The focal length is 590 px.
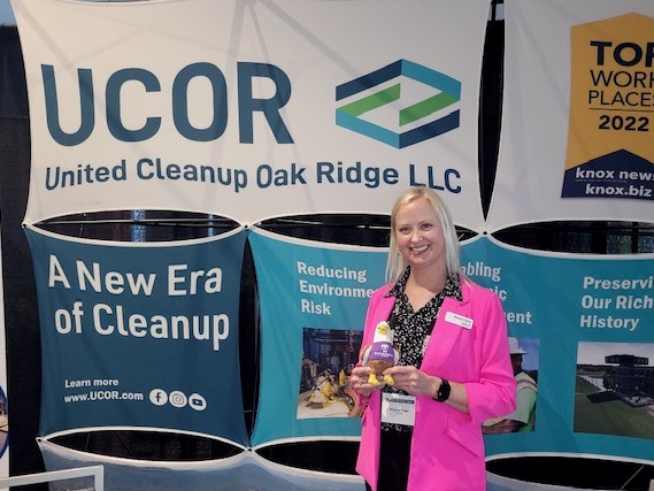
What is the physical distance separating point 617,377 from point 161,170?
2.20m

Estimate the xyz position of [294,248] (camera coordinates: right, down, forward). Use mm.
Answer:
(-142, 16, 2605)

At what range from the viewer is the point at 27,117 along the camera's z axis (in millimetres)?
3016

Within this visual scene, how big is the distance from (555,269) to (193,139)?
66.0 inches

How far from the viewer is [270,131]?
2605mm

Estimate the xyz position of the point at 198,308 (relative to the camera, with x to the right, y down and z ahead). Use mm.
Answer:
(-587, 289, 2692)

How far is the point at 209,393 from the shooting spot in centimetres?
270

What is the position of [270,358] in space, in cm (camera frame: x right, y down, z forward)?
(-25, 51, 265)

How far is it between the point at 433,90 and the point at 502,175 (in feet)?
1.53

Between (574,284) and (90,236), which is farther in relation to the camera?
(90,236)

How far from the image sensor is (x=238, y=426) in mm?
2694

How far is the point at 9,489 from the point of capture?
3008mm

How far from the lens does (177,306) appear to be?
2702 mm

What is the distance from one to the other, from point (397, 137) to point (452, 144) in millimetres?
237

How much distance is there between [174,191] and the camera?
2.68 m

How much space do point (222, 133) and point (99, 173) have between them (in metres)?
0.61

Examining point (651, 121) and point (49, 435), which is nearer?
point (651, 121)

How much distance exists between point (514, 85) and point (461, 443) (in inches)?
59.5

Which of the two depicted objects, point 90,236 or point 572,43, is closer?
point 572,43

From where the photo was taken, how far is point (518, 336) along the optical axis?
8.25ft

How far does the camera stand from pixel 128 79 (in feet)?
8.78
